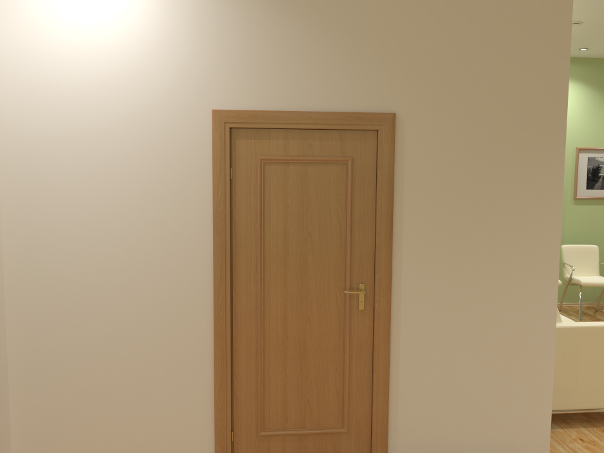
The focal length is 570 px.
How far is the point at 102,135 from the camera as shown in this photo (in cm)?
312

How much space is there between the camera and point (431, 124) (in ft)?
10.8

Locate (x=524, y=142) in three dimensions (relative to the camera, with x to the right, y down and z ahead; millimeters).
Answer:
(1304, -490, 3353)

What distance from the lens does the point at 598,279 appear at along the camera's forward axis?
281 inches

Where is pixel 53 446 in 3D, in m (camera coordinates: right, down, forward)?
(-1.41, 1.25, 3.25)

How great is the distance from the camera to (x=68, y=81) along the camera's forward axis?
10.1ft

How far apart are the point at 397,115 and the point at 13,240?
2233mm

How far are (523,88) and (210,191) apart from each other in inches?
74.9

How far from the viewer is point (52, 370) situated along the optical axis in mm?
3209

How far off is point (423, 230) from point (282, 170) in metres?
0.89

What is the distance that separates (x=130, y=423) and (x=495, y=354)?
2.20 meters

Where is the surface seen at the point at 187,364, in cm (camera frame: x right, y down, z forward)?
(-66, 79, 328)

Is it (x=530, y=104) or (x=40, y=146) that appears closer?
(x=40, y=146)

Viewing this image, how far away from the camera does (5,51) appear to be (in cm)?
304

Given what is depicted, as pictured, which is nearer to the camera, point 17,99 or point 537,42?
point 17,99

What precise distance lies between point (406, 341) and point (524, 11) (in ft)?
6.66

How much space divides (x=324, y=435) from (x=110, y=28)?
8.55 ft

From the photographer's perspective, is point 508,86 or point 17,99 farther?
point 508,86

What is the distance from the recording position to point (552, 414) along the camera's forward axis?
167 inches

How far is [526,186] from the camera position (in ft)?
11.1

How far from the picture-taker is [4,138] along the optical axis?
3078 mm
